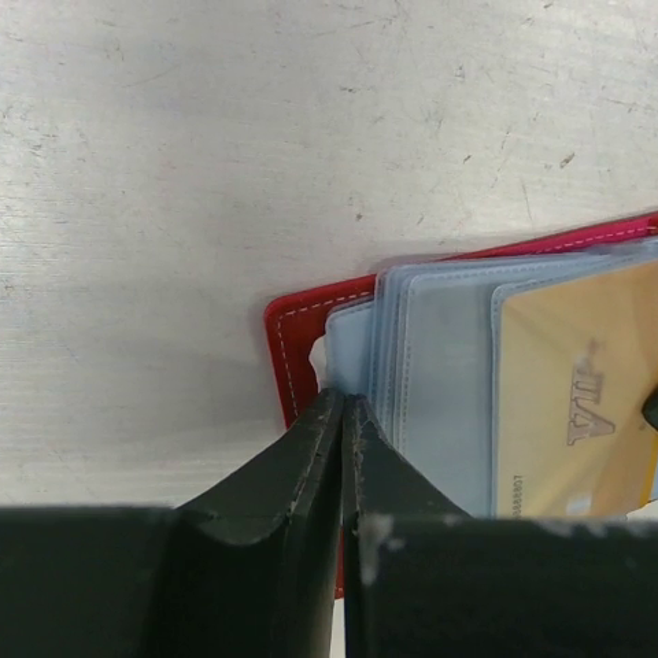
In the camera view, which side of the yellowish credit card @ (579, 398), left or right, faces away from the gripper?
Right.
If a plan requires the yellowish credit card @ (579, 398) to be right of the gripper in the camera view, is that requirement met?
Yes.
